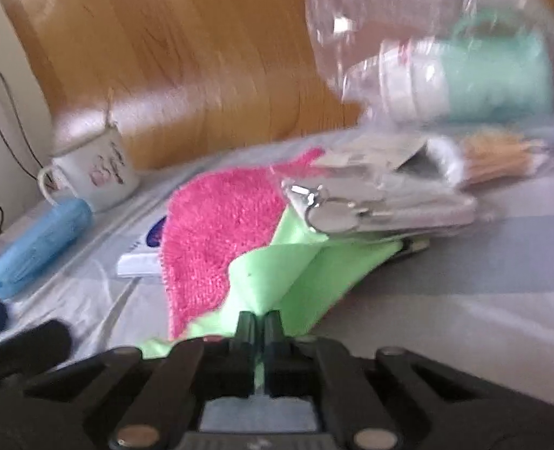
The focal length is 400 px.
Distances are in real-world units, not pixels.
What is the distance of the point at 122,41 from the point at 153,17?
0.198ft

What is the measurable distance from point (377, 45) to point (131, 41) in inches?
12.33

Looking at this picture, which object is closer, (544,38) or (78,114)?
(544,38)

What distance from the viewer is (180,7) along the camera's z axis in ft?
1.316

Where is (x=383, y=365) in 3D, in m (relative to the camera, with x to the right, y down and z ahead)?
(0.024, 0.032, 0.084)

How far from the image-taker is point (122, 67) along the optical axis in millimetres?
475

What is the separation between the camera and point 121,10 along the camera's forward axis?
0.421 meters

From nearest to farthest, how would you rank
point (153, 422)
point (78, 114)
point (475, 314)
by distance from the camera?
point (153, 422) < point (475, 314) < point (78, 114)

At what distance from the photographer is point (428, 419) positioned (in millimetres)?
61

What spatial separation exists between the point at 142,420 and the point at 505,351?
15.6cm

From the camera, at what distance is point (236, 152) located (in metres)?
0.456

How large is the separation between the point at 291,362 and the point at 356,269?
0.068 meters

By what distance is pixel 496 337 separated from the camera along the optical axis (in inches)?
6.21

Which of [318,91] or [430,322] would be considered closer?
[430,322]

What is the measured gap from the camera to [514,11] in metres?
0.229

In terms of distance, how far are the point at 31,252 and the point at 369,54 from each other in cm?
35.6

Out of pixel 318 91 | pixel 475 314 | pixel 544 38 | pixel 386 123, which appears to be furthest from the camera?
pixel 318 91

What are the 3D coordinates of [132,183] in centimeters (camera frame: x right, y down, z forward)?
(-16.3, -4.8, 43.1)

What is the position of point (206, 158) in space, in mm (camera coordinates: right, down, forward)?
(-85, -81, 475)

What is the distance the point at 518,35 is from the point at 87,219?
429mm

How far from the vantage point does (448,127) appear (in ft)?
0.994

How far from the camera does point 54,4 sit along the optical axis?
432 millimetres

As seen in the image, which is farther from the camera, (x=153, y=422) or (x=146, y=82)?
(x=146, y=82)
